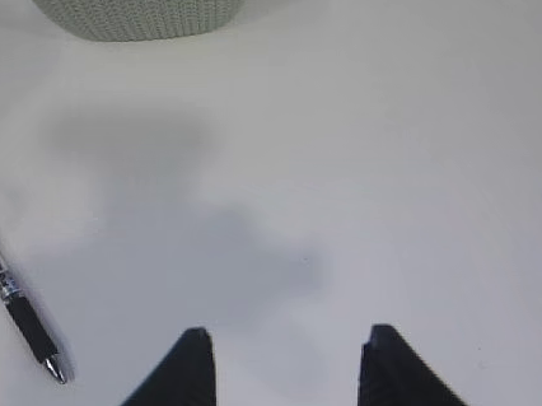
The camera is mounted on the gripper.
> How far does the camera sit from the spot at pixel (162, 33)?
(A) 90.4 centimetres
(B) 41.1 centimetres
(B) 41.1 centimetres
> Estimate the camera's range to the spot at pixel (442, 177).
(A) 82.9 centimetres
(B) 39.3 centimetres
(B) 39.3 centimetres
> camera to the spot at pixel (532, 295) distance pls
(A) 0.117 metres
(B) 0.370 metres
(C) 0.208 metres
(B) 0.370 metres
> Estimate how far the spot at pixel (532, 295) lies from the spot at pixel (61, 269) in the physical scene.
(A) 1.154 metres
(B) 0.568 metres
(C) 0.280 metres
(C) 0.280 metres
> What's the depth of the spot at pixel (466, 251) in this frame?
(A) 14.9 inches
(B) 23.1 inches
(A) 14.9 inches
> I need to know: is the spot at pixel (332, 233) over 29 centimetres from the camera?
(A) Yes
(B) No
(A) Yes
